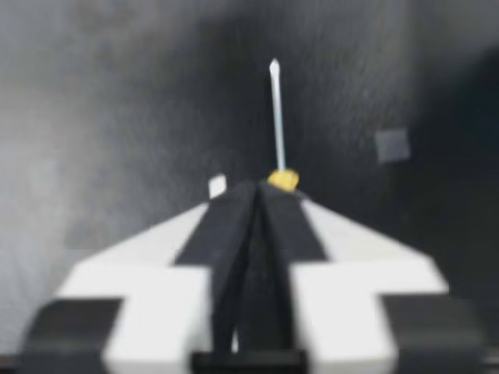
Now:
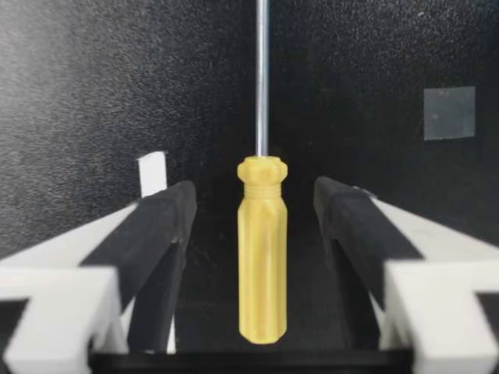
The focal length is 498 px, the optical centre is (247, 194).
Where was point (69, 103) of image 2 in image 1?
[171, 150]
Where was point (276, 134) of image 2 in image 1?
[290, 162]
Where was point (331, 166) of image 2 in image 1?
[325, 179]
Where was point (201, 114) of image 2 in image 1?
[245, 153]
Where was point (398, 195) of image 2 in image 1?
[368, 195]
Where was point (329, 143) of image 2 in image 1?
[322, 166]
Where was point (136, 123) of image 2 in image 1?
[208, 159]
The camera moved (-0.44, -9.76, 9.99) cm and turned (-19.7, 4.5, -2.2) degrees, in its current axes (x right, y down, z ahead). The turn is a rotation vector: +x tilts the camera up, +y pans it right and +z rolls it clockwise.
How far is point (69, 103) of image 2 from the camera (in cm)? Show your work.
Same point in image 1: (171, 150)
Lens distortion: small
With the camera's turn undone = (171, 150) rotated by (19.7, -4.5, 2.2) degrees = (126, -42)
Disparity in y = -42 - 103 = -145 px
Pixels from centre = -42 - 194 = -236 px
Depth = (focal length * move down - pixels from centre * move ahead) / disparity = (498 * (-9.76) - (-236) * 9.99) / (-145) = (-4860.48 - (-2357.64)) / (-145) = -2502.84 / (-145) = 17.3 cm
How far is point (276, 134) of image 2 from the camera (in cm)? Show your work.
Same point in image 1: (290, 162)
Lens distortion: small
With the camera's turn undone = (290, 162) rotated by (19.7, -4.5, 2.2) degrees = (257, -20)
Disparity in y = -20 - 134 = -154 px
Pixels from centre = -20 - 194 = -214 px
Depth = (focal length * move down - pixels from centre * move ahead) / disparity = (498 * (-9.76) - (-214) * 9.99) / (-154) = (-4860.48 - (-2137.86)) / (-154) = -2722.62 / (-154) = 17.7 cm
